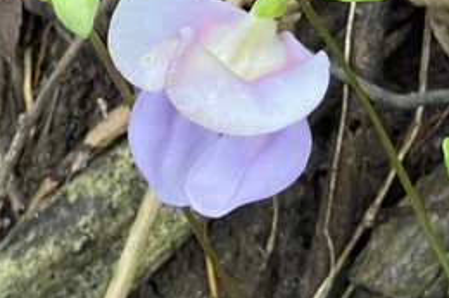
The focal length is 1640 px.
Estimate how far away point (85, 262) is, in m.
0.394
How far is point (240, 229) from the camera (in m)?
0.394
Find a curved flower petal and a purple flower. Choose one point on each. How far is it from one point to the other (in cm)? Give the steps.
Curved flower petal: at (244, 95), depth: about 29.3 cm
Purple flower: at (213, 95), depth: about 29.1 cm
Difference across the image: about 0.6 cm
Depth difference = 29.3 - 29.1 = 0.2 cm
Total distance = sqrt(difference across the image^2 + depth difference^2) = sqrt(0.6^2 + 0.2^2) = 0.6 cm
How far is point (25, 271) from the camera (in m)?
0.391
